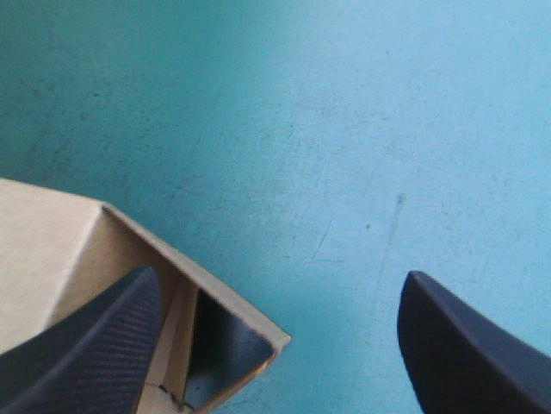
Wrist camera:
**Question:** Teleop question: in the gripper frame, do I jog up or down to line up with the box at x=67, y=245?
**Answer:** down

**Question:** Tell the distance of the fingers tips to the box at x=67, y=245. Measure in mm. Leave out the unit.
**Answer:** 120

